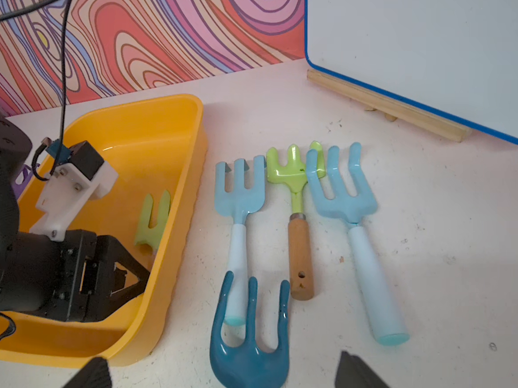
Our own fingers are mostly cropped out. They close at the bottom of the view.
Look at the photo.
Q1. Next target the whiteboard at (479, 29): what gripper-frame move gets the fingertips there?
A1. 219 mm right, 99 mm up, 237 mm forward

Q2. Next target the wooden stand at (450, 130): what gripper-frame move gets the fingertips there?
A2. 231 mm right, 12 mm up, 251 mm forward

